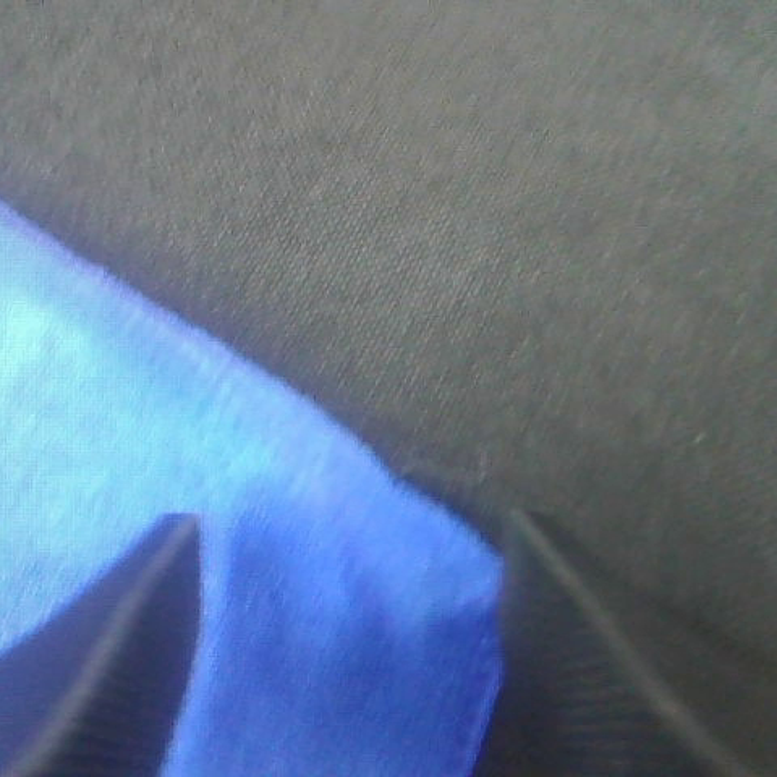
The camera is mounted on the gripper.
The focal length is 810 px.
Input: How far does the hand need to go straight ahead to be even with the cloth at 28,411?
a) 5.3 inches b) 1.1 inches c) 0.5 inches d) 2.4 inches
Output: b) 1.1 inches
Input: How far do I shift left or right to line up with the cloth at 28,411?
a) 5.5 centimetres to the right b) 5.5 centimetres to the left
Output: b) 5.5 centimetres to the left
